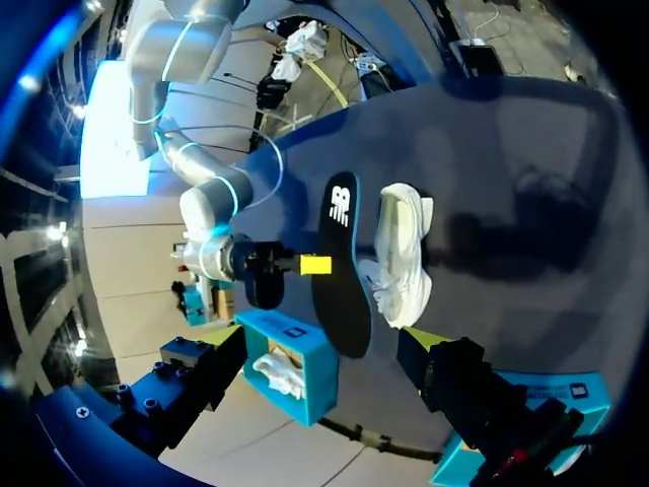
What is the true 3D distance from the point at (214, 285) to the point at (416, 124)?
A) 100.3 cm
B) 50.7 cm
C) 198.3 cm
C
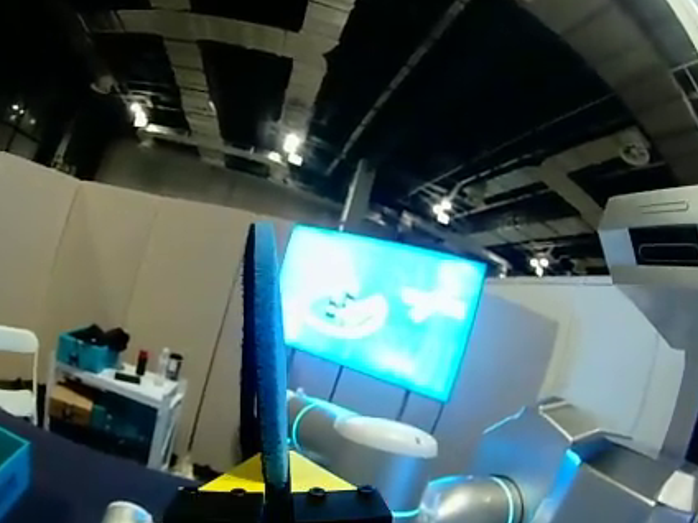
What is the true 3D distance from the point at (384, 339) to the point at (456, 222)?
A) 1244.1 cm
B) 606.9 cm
B
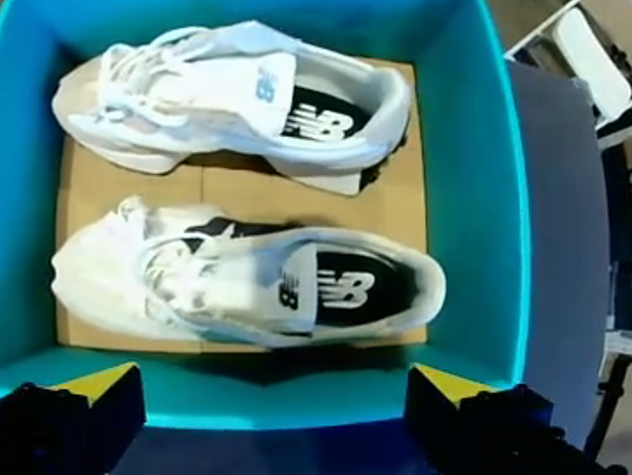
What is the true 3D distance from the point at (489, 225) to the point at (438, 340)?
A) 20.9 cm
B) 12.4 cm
B
